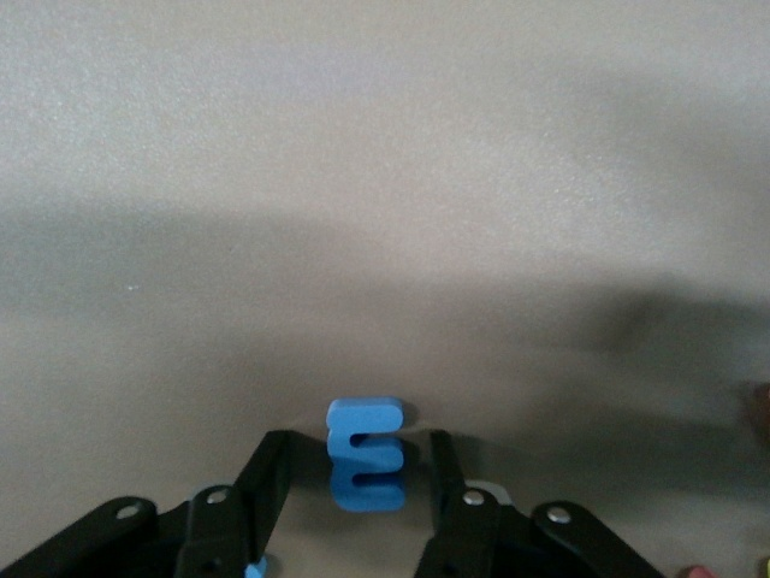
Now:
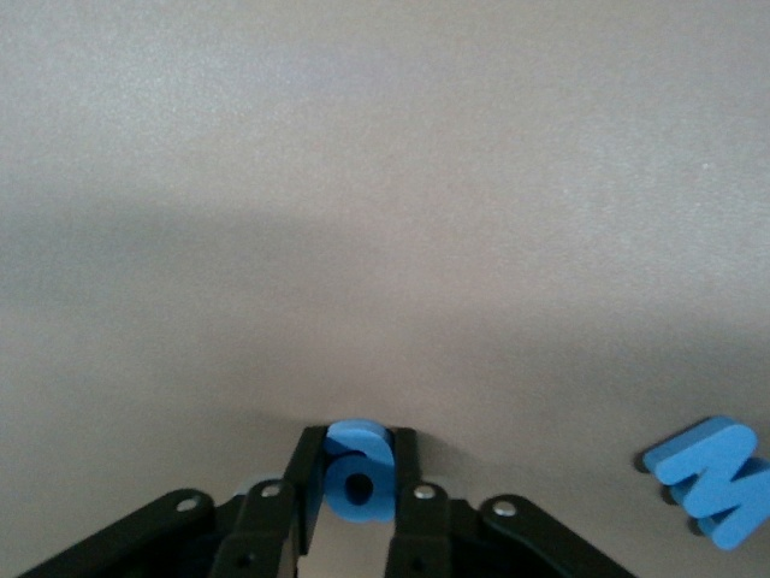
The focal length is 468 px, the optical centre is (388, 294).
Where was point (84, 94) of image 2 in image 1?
out of view
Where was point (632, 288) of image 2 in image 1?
[81, 405]
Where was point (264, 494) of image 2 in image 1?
on the gripper
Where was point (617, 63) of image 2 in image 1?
[12, 200]
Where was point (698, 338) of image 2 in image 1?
[156, 445]
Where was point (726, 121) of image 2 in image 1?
[128, 246]
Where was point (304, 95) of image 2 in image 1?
out of view
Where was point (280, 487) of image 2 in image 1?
on the gripper
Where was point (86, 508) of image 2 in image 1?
out of view
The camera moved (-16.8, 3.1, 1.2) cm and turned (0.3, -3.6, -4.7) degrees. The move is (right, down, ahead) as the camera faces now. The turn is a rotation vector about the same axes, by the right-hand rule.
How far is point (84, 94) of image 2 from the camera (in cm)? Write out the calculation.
Same point in image 1: out of view, so can't triangulate
Depth by eye ≈ 14.3 cm
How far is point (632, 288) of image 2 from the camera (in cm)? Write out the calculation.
Same point in image 1: (81, 405)
Lens distortion: small
Corrected for the turn = (81, 405) rotated by (-0.3, 3.6, 4.7) degrees = (113, 380)
Disparity in x = 113 − 632 = -519 px
Pixels from centre = 113 − 388 = -275 px
Depth = (focal length × move right − pixels from centre × move ahead) / disparity = (468 × (-16.8) − (-275) × 1.2) / (-519) = (-7862.4 − (-330)) / (-519) = -7532.4 / (-519) = 14.5 cm
